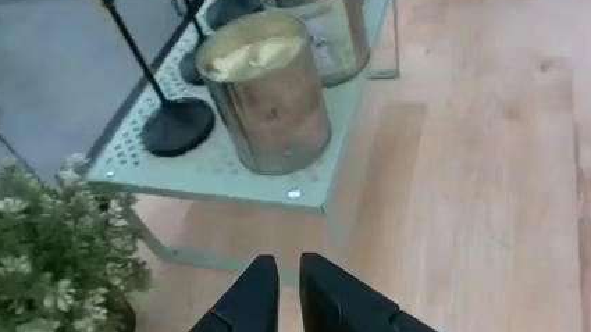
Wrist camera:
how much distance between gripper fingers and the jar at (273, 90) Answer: 19 cm.
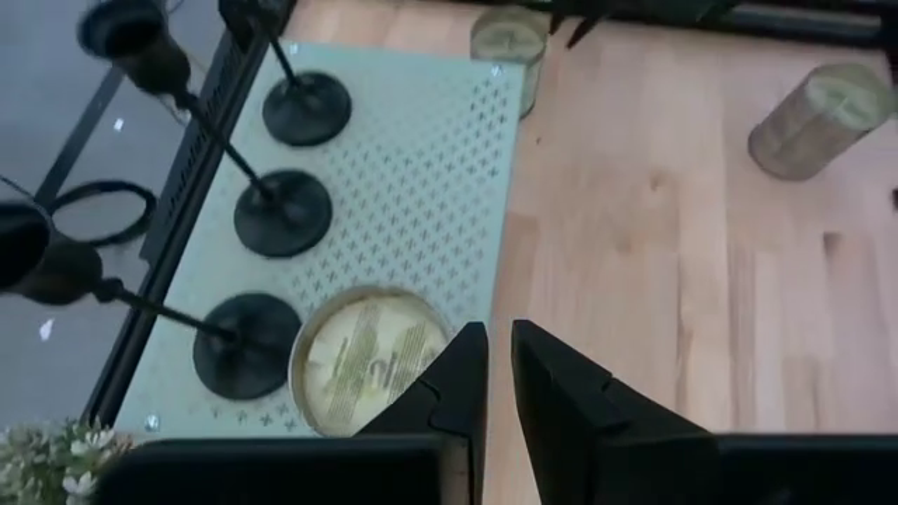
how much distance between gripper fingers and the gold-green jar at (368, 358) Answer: 12 cm.
